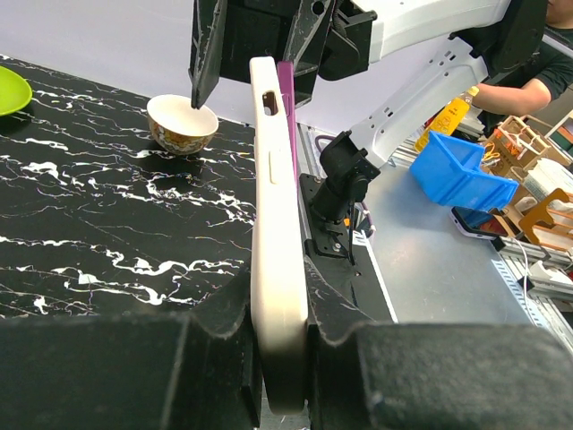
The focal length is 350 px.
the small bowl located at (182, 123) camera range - 60 centimetres.
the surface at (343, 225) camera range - 62 centimetres.
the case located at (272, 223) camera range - 9 centimetres.
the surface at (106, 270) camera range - 40 centimetres.
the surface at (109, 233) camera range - 44 centimetres.
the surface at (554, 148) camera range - 329 centimetres.
